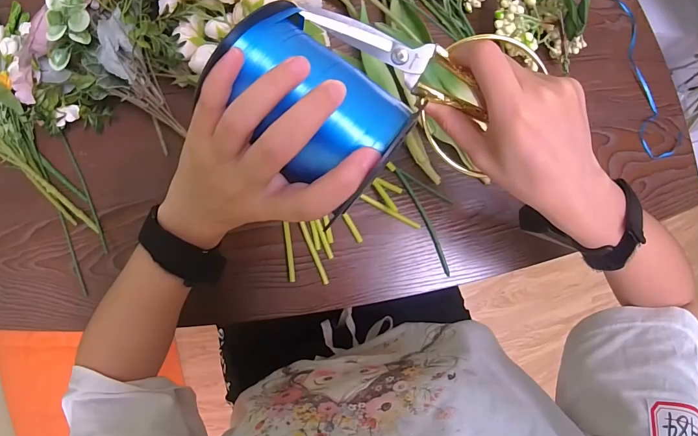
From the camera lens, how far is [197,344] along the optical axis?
107.7cm

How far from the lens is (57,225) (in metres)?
0.36

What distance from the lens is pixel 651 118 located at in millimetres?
399

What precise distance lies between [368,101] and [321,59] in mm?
33

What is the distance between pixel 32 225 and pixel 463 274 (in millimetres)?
471

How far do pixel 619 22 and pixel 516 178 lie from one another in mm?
430

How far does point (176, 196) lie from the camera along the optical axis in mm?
232

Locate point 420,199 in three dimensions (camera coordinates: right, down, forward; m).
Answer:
(0.068, -0.017, 0.377)

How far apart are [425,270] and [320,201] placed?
0.726ft

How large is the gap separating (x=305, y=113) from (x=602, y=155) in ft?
1.28

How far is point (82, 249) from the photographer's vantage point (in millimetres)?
357

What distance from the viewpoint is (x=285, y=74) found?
171 mm

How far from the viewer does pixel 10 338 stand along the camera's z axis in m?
0.69

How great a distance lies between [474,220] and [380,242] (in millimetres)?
97

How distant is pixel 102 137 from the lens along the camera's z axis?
1.221ft

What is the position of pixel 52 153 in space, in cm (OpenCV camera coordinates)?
(-33.8, -6.8, 36.3)

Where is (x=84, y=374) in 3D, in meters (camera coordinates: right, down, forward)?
(-0.200, 0.129, 0.246)

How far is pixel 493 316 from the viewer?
112.7 centimetres
